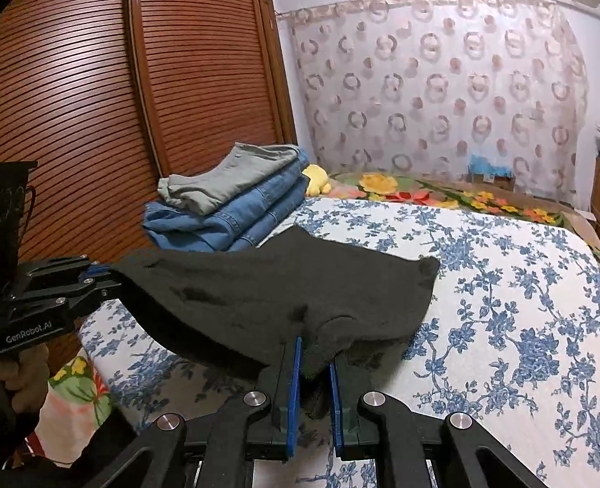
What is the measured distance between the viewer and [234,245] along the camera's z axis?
0.392m

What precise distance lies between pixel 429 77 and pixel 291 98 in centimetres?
117.5

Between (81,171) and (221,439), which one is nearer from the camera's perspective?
(221,439)

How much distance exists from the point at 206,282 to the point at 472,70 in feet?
6.985

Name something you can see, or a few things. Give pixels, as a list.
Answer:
- glossy ribbed wooden wardrobe (86, 75)

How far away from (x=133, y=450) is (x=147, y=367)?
0.237 meters

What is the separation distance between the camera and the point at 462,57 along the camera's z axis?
1.396m

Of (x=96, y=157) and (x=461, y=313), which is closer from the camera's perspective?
(x=461, y=313)

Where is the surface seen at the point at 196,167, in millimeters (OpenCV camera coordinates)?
(-393, -297, 1003)

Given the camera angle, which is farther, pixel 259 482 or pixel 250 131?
pixel 250 131

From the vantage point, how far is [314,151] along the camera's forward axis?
242.3 centimetres

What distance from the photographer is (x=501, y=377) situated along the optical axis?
0.534ft

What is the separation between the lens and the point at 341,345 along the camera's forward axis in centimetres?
10.6

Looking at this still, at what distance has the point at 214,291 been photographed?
0.594 ft

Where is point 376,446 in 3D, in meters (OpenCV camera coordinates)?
(0.020, 0.052, 0.058)

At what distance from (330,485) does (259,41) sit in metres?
1.566

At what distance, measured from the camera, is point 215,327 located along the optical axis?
0.149 metres

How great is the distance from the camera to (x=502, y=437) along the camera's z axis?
121 mm
